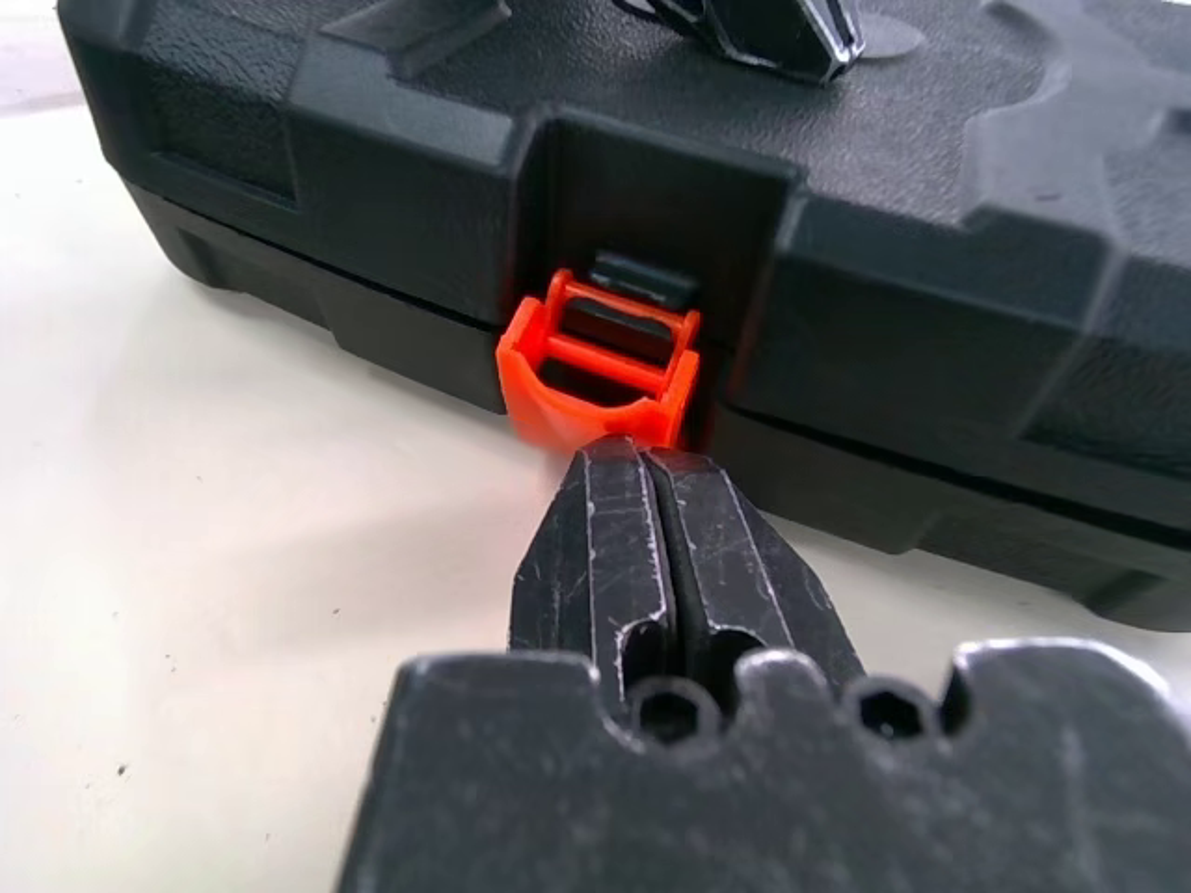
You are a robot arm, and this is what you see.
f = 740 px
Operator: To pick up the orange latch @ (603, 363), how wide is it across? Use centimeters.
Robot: 2.6cm
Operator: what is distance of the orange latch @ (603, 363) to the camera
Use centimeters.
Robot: 10.0cm
